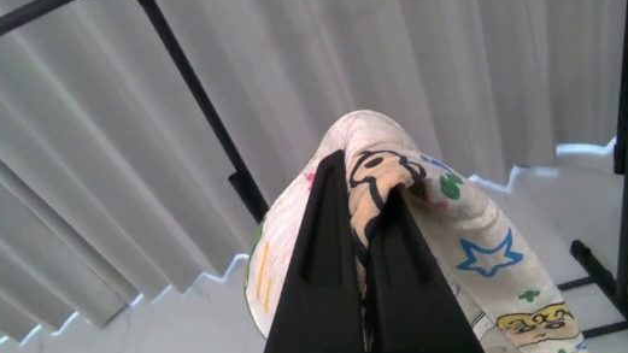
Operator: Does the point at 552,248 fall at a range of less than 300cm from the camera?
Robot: yes
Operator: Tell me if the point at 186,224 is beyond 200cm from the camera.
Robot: no
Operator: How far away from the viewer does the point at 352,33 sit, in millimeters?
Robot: 1190mm
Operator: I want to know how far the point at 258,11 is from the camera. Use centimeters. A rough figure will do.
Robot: 114cm
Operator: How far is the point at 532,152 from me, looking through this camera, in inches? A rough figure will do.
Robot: 56in
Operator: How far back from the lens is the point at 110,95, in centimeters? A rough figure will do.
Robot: 125cm
